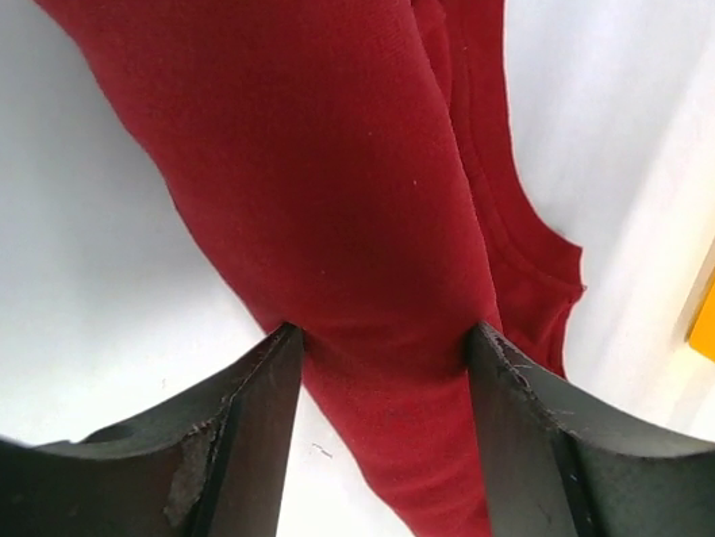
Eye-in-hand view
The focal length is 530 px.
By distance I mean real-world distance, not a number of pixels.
range pixel (62, 402) to pixel (645, 401): 15 in
range to pixel (645, 401): 15 in
depth diff pixel (89, 407) - pixel (334, 92): 2 in
point-to-point distance pixel (89, 407)–pixel (204, 528): 4 in
pixel (334, 92) / pixel (483, 292) distance: 3 in
depth reading for pixel (483, 292): 6 in
range to pixel (62, 402): 6 in
camera-nearest of pixel (204, 528) and pixel (284, 66): pixel (204, 528)
